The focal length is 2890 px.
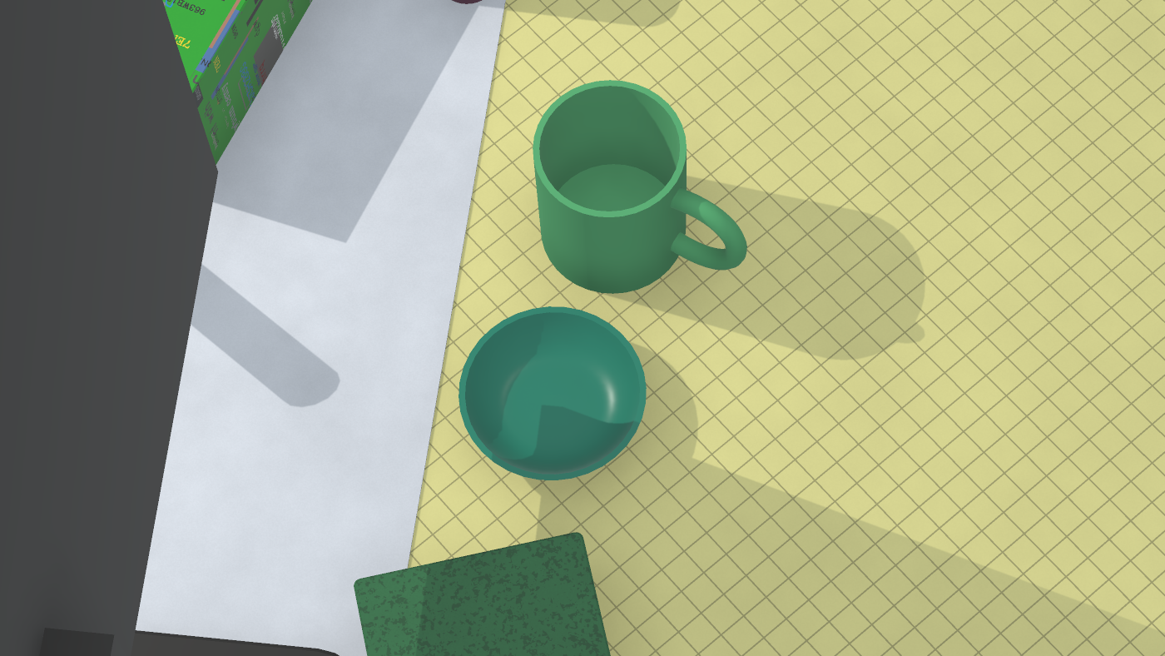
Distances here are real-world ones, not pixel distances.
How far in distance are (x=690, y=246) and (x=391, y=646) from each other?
23.9cm

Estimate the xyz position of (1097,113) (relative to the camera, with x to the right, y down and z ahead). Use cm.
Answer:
(25.0, -10.4, 140.2)

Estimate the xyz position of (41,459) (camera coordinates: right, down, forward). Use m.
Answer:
(-0.187, 0.046, 0.997)

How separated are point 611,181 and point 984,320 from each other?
19.0cm

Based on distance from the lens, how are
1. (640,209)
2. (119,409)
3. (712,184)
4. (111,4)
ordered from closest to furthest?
(111,4) < (119,409) < (640,209) < (712,184)

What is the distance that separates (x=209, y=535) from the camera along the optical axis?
132.7 cm

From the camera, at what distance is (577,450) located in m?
1.334

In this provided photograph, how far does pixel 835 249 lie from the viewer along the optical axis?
1.377m

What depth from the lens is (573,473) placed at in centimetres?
131.4

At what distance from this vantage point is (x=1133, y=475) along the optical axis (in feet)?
4.352

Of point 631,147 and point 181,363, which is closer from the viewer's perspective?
point 181,363

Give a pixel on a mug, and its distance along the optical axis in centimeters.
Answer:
(620, 171), 139.2 centimeters

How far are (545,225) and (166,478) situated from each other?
8.32 inches

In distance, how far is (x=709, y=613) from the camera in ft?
4.285

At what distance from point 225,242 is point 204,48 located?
0.099 metres

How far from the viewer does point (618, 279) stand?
135.6 cm

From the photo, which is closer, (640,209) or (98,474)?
(98,474)

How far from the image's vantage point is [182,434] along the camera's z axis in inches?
53.04
